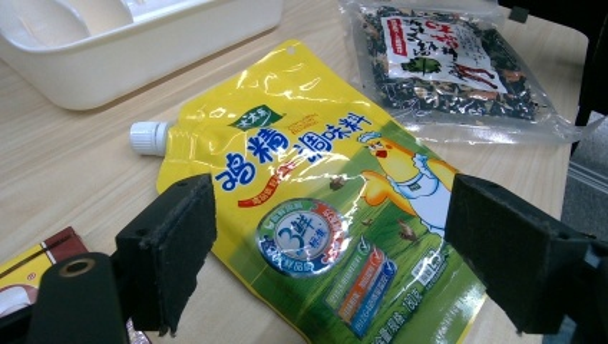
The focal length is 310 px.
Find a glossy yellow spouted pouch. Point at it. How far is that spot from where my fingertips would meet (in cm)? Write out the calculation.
Where the fingertips would meet: pixel (330, 192), depth ≈ 11.4 cm
Glossy yellow spouted pouch: pixel (331, 185), depth ≈ 16.4 cm
Forward = object depth - fingertip depth = 16.4 - 11.4 = 5.0 cm
Right of the fingertips ≈ 0.5 cm
Down from the fingertips ≈ 0.0 cm
Straight-line distance = sqrt(forward^2 + right^2 + down^2) = sqrt(5.0^2 + 0.5^2 + 0.0^2) = 5.0 cm
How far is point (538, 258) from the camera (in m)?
0.064
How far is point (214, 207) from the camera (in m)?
0.096
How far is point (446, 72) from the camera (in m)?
0.263
